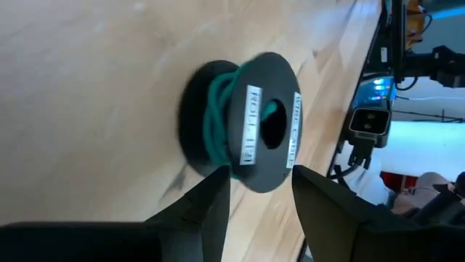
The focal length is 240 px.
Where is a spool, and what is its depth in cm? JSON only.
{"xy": [262, 138], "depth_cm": 11.0}
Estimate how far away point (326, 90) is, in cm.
27.0
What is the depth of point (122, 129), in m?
0.095
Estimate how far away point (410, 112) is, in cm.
290.4
